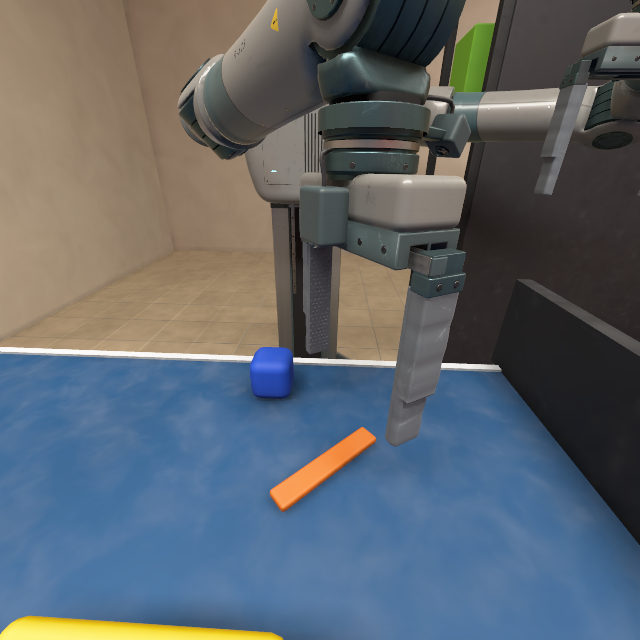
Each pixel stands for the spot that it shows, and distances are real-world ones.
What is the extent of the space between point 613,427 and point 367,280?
9.585 feet

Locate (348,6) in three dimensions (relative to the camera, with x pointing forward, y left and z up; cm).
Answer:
(14.8, -1.4, 15.1)

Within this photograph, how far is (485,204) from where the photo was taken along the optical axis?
2.986ft

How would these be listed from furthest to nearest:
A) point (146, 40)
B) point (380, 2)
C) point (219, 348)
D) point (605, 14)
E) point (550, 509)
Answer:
1. point (146, 40)
2. point (219, 348)
3. point (605, 14)
4. point (550, 509)
5. point (380, 2)

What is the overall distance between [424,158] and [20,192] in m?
3.687

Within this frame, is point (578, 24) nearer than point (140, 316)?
Yes

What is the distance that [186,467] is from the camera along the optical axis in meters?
0.297

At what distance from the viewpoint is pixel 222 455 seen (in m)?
0.310

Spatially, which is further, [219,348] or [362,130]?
[219,348]

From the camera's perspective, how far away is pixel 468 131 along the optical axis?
235 millimetres

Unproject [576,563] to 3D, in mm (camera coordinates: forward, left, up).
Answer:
(228, -192, -182)

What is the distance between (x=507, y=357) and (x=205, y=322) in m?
2.142

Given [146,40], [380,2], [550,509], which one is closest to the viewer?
[380,2]

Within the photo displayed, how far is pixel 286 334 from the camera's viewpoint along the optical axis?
3.961 feet

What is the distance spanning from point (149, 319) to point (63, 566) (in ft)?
7.700

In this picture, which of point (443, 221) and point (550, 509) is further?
point (550, 509)

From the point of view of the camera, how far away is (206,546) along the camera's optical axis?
23.6cm

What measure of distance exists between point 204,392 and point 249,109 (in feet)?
1.047

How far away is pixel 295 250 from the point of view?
1.053 metres

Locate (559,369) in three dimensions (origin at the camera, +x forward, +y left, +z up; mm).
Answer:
(330, -258, -53)

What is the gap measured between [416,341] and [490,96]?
72.7 centimetres

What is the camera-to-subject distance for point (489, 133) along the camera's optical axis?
2.163ft

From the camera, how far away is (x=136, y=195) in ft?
10.824
